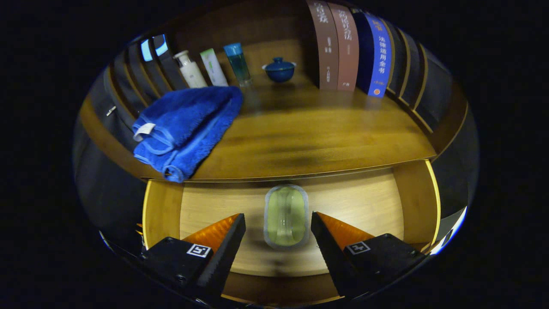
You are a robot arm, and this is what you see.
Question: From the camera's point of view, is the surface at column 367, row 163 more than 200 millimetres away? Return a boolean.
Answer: False

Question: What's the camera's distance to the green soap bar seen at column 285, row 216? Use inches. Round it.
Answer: Around 9 inches

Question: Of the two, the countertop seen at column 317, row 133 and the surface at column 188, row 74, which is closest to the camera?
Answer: The countertop seen at column 317, row 133

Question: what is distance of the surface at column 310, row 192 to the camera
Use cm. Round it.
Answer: Around 24 centimetres

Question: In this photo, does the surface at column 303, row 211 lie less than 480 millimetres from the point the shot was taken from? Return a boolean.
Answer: True

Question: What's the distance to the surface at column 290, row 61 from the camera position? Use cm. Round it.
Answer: Around 29 centimetres

